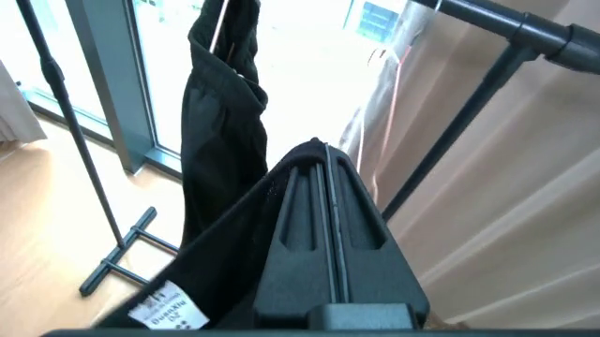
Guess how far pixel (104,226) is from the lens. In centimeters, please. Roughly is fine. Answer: approximately 121 centimeters
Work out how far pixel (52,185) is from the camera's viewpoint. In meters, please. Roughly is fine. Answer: approximately 1.28 meters
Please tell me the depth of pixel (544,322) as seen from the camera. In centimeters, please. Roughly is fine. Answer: approximately 88 centimeters
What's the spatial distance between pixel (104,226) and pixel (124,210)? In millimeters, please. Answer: approximately 95 millimeters
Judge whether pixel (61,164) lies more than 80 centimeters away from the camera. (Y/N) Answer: Y
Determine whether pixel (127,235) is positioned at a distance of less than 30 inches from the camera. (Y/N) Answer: N
